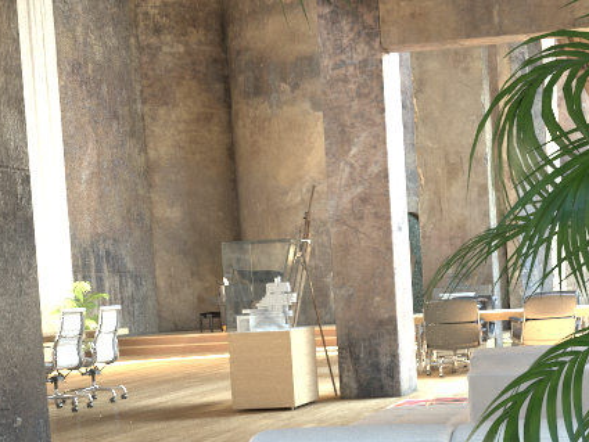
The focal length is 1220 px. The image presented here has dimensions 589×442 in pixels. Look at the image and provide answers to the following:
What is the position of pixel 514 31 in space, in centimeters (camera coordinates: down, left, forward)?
(-175, -204, 1137)

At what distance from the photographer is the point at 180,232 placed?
27467 millimetres

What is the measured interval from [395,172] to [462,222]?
6.69 meters

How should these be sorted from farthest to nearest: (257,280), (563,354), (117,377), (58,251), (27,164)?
(257,280), (58,251), (117,377), (27,164), (563,354)

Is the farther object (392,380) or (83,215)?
(83,215)

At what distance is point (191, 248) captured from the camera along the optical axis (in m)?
27.5

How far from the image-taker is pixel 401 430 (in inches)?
116

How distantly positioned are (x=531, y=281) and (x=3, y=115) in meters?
13.0

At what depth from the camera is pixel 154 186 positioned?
27.4 meters

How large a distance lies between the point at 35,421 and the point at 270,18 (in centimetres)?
2193

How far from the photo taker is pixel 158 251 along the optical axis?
27320mm

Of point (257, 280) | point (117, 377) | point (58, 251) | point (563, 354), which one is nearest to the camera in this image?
point (563, 354)

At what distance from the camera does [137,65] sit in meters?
27.4

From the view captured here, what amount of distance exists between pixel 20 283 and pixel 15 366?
349 millimetres

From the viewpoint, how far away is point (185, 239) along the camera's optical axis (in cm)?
2749

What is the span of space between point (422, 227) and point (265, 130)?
28.4ft

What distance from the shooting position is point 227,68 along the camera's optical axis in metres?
28.6

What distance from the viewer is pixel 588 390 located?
19.1 ft

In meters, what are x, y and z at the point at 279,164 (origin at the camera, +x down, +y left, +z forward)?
(-1.17, 0.29, 26.41)

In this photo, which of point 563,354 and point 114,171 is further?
point 114,171

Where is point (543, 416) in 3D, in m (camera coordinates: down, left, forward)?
(0.96, -1.23, 5.89)

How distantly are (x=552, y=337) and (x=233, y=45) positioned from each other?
15.8 metres

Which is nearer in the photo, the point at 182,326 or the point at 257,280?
the point at 182,326
